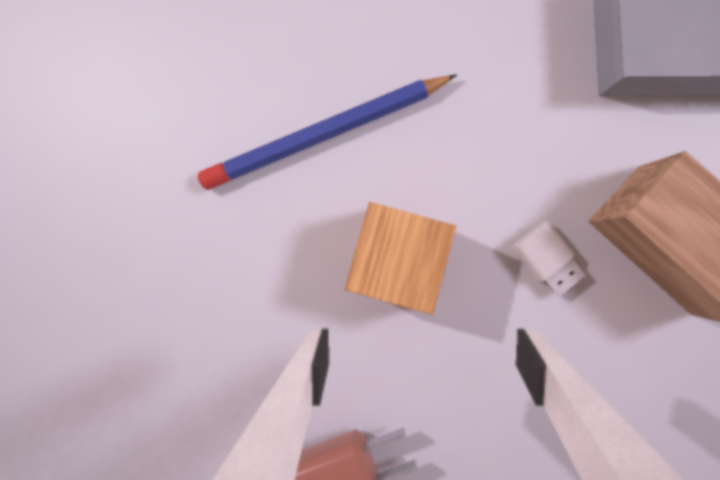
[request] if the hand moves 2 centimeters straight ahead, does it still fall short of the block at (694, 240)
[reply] yes
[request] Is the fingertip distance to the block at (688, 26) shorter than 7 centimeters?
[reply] no
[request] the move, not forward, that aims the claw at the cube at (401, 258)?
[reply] left: 0.4 centimeters, up: 0.9 centimeters
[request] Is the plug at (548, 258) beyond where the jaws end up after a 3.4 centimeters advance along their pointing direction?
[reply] yes
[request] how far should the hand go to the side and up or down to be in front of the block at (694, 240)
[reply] right: 9.9 centimeters, up: 1.7 centimeters
